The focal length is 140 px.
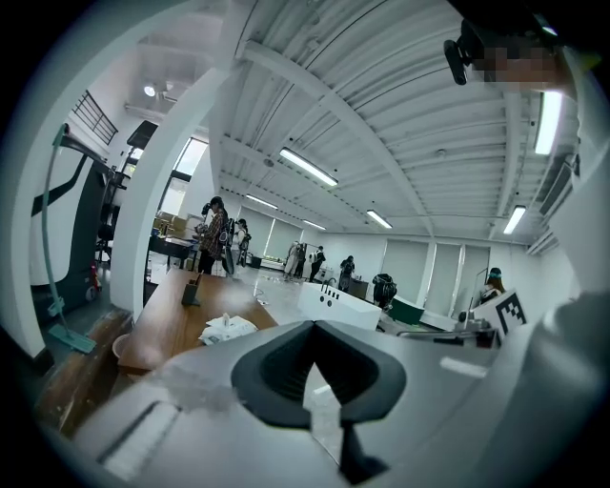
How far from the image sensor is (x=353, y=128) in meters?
1.382

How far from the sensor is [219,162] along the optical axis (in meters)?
2.897

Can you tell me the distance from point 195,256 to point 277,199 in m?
3.403

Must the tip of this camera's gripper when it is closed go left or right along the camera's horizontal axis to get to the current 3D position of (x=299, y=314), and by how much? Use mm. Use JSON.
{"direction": "left", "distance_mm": 181}

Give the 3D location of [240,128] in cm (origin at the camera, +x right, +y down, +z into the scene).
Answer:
(-118.5, -209.4, 195.1)

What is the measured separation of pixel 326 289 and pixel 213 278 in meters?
1.903

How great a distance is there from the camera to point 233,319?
0.490m

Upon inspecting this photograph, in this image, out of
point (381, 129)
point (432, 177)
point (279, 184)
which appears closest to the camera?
point (381, 129)

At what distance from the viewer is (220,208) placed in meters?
1.956

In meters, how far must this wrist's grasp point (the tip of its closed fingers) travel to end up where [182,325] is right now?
0.593

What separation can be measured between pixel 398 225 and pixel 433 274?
1882mm

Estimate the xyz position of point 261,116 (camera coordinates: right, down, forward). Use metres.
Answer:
(-0.712, -1.988, 1.678)

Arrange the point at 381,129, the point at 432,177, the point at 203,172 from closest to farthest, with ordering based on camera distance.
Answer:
the point at 381,129 < the point at 432,177 < the point at 203,172

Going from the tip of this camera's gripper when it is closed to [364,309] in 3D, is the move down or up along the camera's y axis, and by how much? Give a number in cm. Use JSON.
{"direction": "down", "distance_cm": 88.0}

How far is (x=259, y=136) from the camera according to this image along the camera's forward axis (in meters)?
2.129

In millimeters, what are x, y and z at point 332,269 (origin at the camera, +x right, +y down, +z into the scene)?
(968, 874, 5930)

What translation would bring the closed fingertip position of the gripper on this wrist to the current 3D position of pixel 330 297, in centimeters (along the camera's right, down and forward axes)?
(34.5, 76.8, 219.9)

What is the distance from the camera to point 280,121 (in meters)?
1.749

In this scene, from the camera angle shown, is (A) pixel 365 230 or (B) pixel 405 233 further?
(A) pixel 365 230

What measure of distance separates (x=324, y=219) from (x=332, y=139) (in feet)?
12.060

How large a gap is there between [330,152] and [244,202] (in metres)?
4.050

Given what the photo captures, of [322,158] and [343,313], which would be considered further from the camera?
[322,158]

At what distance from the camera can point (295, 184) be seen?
367.5 cm

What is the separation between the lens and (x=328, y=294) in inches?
95.47

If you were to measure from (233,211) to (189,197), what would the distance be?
194.9 cm

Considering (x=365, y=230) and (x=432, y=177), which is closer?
(x=432, y=177)

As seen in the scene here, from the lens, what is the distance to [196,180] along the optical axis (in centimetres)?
460.0
